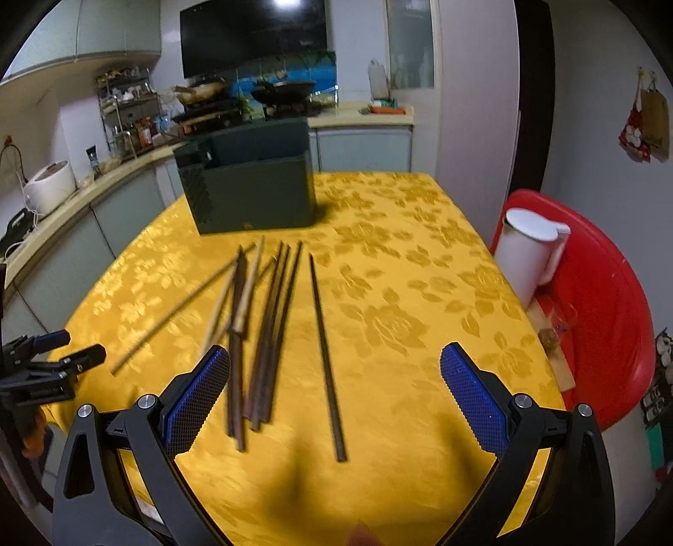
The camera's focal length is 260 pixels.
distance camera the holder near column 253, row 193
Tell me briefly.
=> Roughly 14.1 inches.
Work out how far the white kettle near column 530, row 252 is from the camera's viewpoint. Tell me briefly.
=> 16.5 inches or so.
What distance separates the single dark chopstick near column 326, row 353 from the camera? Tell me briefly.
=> Maybe 8.7 inches.
